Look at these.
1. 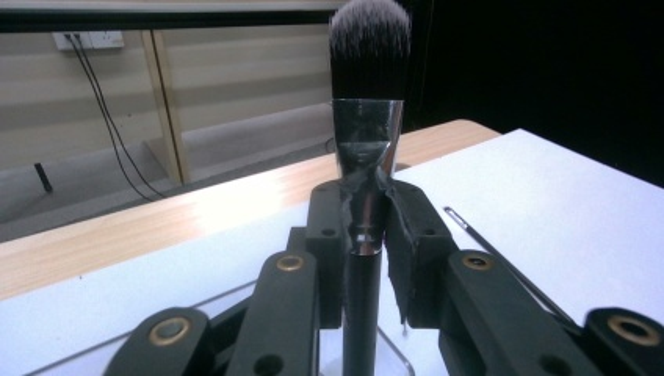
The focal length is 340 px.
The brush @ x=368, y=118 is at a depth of 7.9 cm.
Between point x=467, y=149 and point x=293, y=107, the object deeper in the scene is point x=293, y=107.
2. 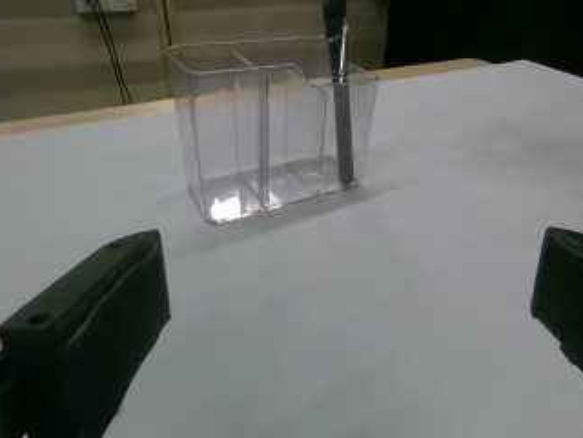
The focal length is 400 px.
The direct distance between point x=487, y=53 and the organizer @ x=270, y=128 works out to 134.6 cm.
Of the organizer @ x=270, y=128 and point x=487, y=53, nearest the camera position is the organizer @ x=270, y=128.
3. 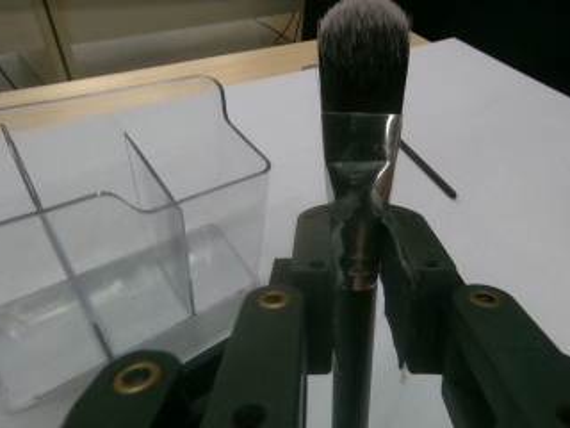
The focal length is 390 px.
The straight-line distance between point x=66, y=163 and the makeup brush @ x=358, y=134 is 14.2 cm.
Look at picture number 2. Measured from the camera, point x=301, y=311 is 21.2 cm away.
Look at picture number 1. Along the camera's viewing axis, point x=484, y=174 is 42.1 cm out.
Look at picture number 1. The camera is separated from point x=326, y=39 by 155.9 cm.
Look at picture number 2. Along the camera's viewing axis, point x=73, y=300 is 6.6 cm out.
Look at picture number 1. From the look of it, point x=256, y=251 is 28.2 cm from the camera.
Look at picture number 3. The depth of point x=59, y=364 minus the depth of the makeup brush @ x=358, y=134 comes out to 8.9 cm.
